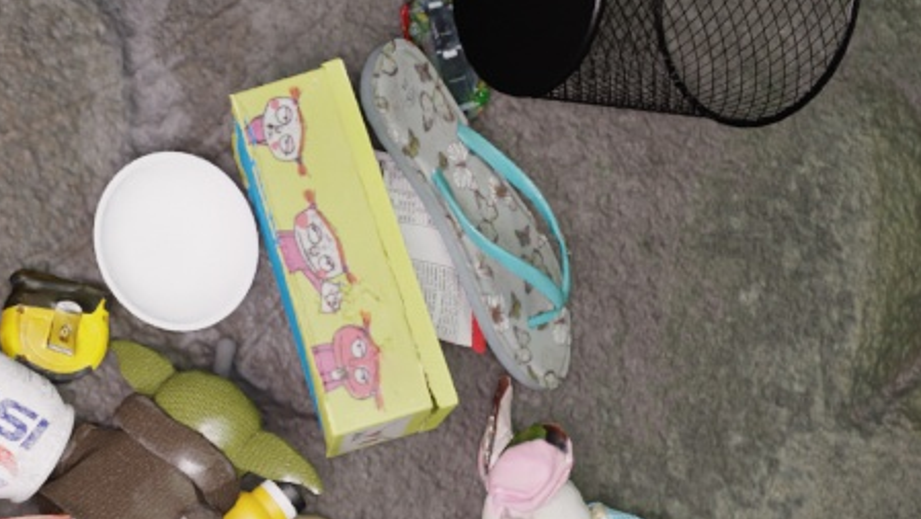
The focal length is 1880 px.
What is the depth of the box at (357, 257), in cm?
115.2
